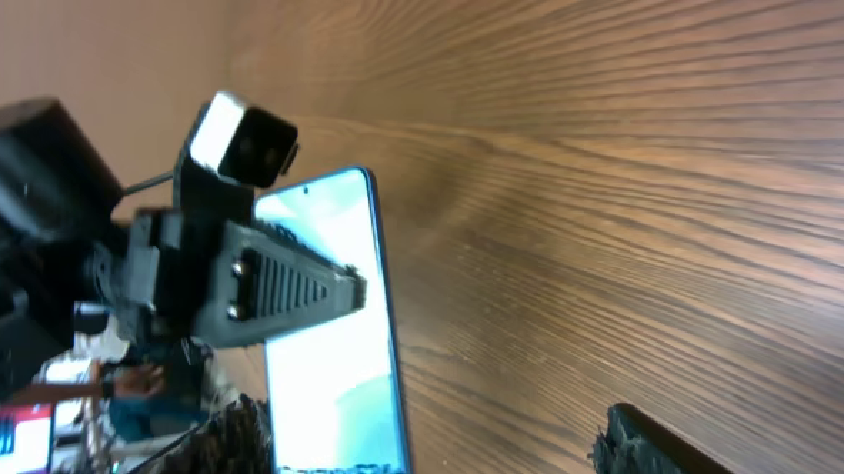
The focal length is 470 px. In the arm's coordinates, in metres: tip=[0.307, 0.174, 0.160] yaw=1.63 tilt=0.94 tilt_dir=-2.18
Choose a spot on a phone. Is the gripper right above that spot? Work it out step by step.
Phone: at (340, 441)
Spot straight below the gripper: (721, 356)
Offset right in the image ≈ -0.125 m
Offset up in the image ≈ -0.041 m
Image right, in the arm's axes = (cos(yaw), sin(yaw)) = (cos(1.63), sin(1.63)) = (-0.059, 0.998)
Image up, in the arm's axes = (-sin(yaw), cos(yaw)) = (-0.998, -0.059)
Move = offset right × image right + offset up × image up = -0.125 × (-0.059, 0.998) + (-0.041) × (-0.998, -0.059) = (0.048, -0.122) m
Goal = tip + move = (0.307, 0.174) + (0.048, -0.122) = (0.355, 0.052) m
Length of the move = √(0.048² + (-0.122)²) = 0.131 m
Lined up (within 0.02 m)? 0.131 ≥ 0.02, so no
